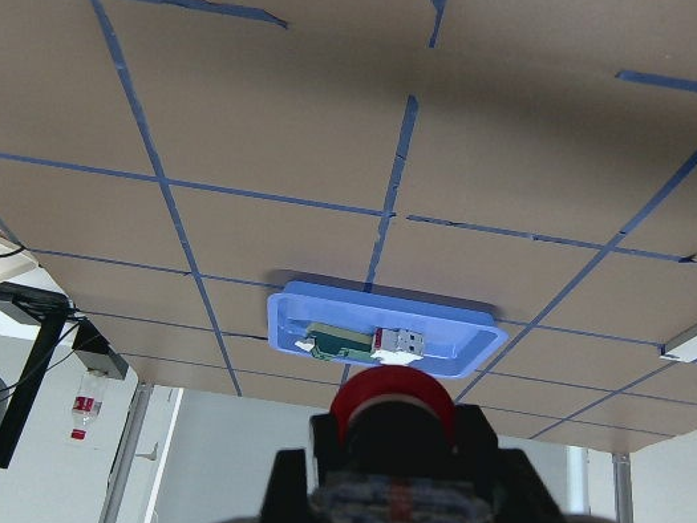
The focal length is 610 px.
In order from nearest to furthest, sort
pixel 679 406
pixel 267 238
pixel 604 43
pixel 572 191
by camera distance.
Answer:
pixel 604 43 → pixel 572 191 → pixel 267 238 → pixel 679 406

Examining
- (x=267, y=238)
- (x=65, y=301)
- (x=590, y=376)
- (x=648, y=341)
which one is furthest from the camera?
(x=65, y=301)

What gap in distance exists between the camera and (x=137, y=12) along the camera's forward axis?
0.442 metres

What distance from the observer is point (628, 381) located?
1.038 m

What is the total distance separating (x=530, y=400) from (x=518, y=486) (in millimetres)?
1155

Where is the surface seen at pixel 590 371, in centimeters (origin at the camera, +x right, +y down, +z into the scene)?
(40.1, 18.2, 101.4)

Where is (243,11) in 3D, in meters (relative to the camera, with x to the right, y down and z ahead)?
(-0.073, -0.175, 0.429)

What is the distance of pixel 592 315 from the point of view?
2.666ft

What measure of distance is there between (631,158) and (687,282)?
256 millimetres

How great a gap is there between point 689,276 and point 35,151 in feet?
2.350

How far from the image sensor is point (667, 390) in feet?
3.466

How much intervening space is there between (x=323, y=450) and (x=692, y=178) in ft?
1.623

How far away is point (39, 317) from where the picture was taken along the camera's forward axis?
1327mm

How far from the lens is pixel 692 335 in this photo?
0.802 meters

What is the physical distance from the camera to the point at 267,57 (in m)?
0.466

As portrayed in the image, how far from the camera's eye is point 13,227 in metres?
0.798

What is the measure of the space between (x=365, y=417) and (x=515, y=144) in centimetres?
40.3

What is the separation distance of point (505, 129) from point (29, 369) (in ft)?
3.741

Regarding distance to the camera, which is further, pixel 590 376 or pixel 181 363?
pixel 181 363

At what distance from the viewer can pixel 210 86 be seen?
0.505 meters

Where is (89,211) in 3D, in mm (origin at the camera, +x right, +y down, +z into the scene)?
(-307, -59, 731)

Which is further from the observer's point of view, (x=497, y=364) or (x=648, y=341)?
(x=497, y=364)

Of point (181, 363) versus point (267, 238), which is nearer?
point (267, 238)
